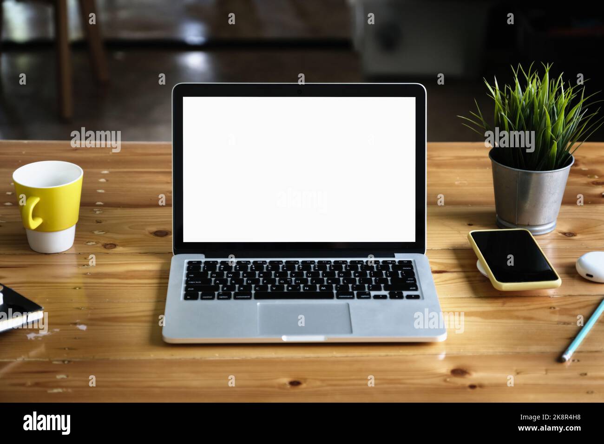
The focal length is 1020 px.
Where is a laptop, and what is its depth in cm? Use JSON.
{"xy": [300, 214], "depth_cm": 123.8}
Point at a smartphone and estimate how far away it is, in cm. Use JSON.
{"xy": [513, 259], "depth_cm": 121.7}
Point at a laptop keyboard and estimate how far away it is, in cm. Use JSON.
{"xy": [299, 279], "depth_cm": 118.5}
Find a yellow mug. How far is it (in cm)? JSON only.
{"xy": [49, 203], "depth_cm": 121.7}
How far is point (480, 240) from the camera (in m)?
1.26
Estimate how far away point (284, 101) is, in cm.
123.6
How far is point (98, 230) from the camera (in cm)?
131.3
